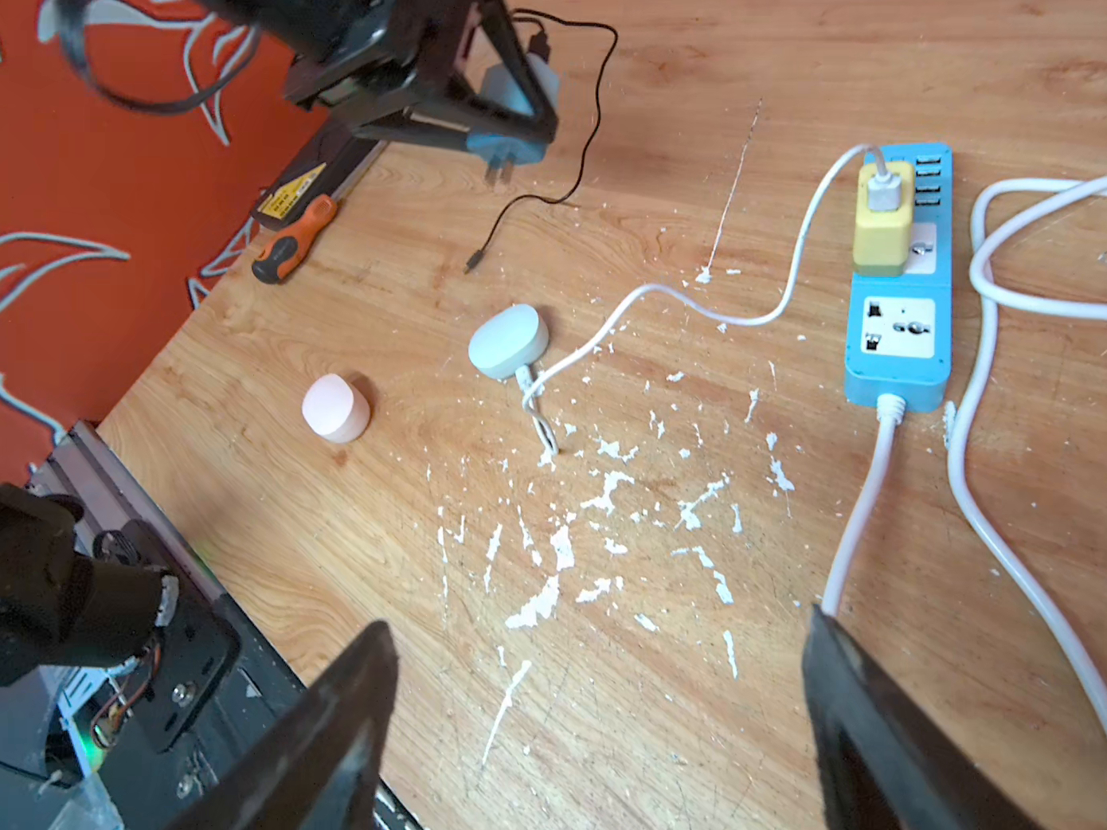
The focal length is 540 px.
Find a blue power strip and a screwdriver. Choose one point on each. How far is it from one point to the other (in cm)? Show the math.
Blue power strip: pixel (898, 357), depth ≈ 27.9 cm
Screwdriver: pixel (287, 250), depth ≈ 56.4 cm
Difference in the image plane ≈ 49.6 cm
Depth difference = 56.4 − 27.9 = 28.5 cm
Straight-line distance = √(difference in the image plane² + depth difference²) = √(49.6² + 28.5²) = 57.2 cm
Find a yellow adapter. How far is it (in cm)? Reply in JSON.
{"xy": [882, 227], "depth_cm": 27.1}
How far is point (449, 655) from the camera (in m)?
0.317
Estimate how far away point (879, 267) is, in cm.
29.5
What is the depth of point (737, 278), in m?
0.375
